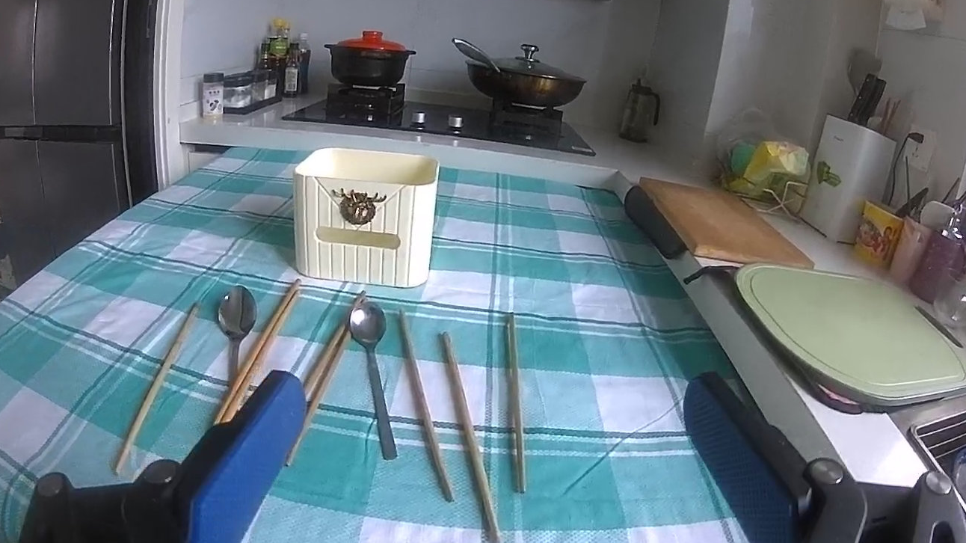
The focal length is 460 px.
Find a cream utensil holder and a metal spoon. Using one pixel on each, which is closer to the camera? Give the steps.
Cream utensil holder: at (360, 207), depth: about 47.7 cm
Metal spoon: at (369, 321), depth: about 42.9 cm
Compare the depths: 42.9 < 47.7
Answer: metal spoon
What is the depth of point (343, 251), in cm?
50.1
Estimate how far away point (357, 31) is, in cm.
136.5
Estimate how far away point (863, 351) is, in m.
0.37
